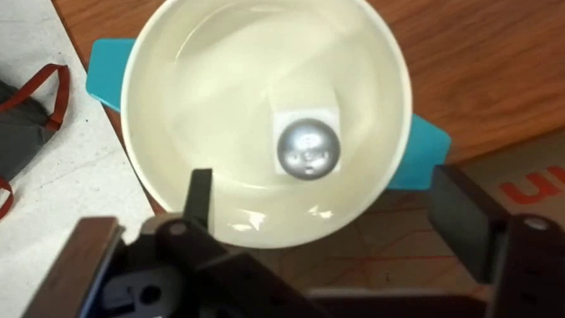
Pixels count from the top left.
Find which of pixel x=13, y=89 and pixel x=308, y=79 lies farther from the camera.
Pixel x=13, y=89
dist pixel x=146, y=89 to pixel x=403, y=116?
Roughly 12.0 cm
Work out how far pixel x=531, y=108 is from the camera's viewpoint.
Roughly 25.7 cm
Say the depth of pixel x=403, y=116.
Roughly 19.4 cm
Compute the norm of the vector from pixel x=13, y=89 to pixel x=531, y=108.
Roughly 96.5 cm
